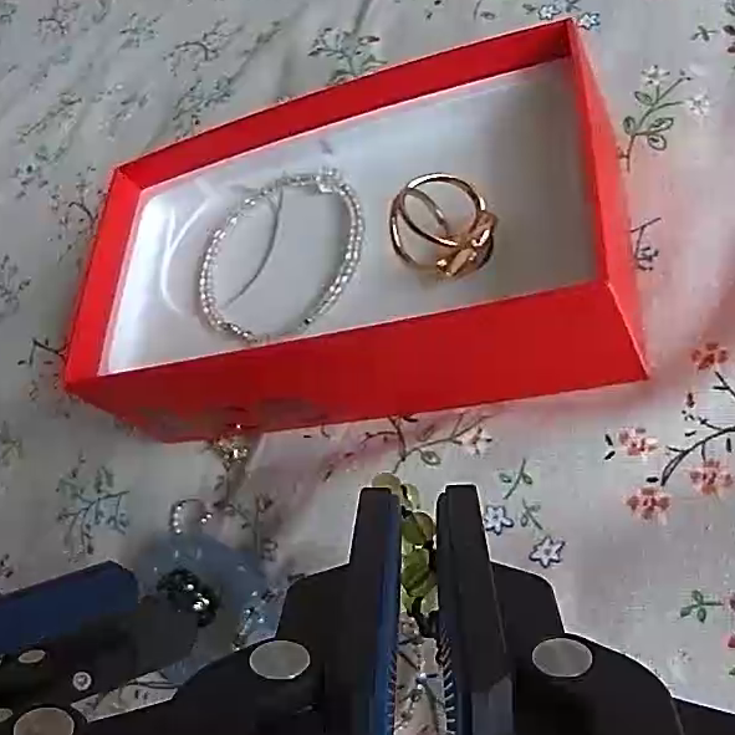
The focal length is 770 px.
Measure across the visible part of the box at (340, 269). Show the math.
Real size: about 10.8 cm
Edge pixels: (313, 93), (363, 420)
Size in the image = sqrt((363 - 313)^2 + (420 - 93)^2) = 331 px
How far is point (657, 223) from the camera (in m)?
0.234
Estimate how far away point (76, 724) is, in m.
0.066
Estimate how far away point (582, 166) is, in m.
0.201
